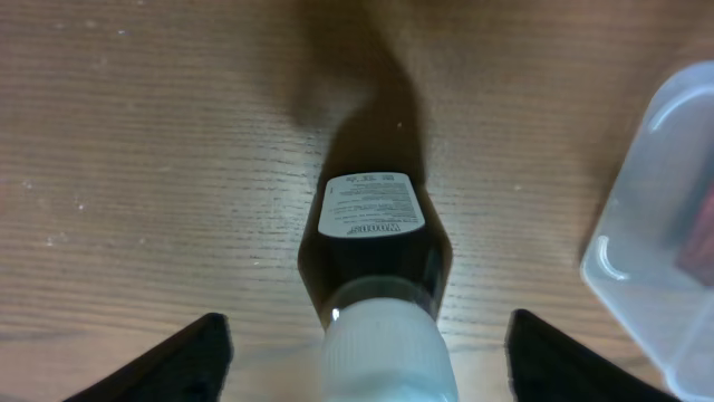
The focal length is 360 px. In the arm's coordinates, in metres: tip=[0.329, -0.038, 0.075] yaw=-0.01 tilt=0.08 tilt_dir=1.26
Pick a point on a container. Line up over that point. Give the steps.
Container: at (655, 296)
Where the gripper would land: (354, 204)
Error right in the picture: about 0.168 m
Error up in the picture: about -0.055 m
Picture right, in the arm's axes = (cos(yaw), sin(yaw)) = (cos(-0.01), sin(-0.01)) = (1.000, -0.010)
Picture up, in the arm's axes = (-sin(yaw), cos(yaw)) = (0.010, 1.000)
Move = error right * picture right + error up * picture up = 0.168 * (1.000, -0.010) + (-0.055) * (0.010, 1.000) = (0.167, -0.057) m
Goal = tip + move = (0.329, -0.038) + (0.167, -0.057) = (0.496, -0.095) m
Length of the move = sqrt(0.167^2 + (-0.057)^2) = 0.176 m
Already lined up (within 0.02 m)? 0.176 >= 0.02, so no
